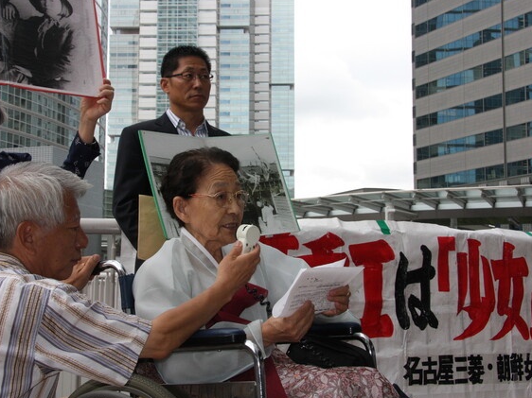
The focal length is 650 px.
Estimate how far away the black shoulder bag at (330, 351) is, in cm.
218.4
